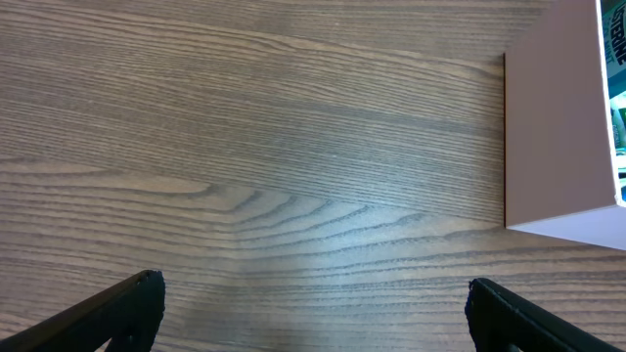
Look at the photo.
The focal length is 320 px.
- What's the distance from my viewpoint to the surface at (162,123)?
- About 28.2 centimetres
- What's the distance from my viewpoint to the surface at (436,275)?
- About 25.7 centimetres
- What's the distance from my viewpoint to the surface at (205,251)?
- About 25.3 centimetres
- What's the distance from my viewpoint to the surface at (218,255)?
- About 25.3 centimetres
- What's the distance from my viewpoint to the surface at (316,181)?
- About 27.5 centimetres
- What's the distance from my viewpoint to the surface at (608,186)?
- About 18.0 centimetres
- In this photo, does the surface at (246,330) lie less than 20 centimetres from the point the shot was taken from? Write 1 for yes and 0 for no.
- 0
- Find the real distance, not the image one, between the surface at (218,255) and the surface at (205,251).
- About 1.1 centimetres
